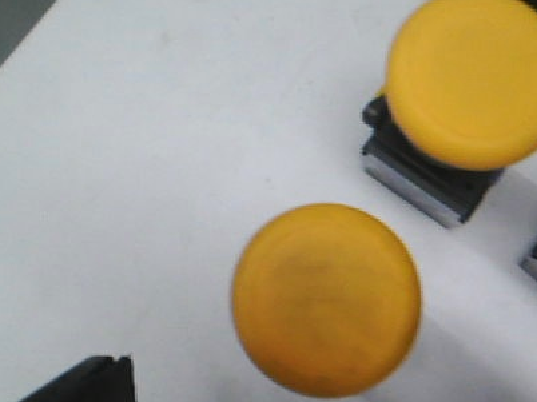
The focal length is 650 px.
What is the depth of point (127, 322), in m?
0.20
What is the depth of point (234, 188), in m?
0.21
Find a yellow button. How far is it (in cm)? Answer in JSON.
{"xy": [327, 291], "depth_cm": 12.7}
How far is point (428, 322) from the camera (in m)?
0.20
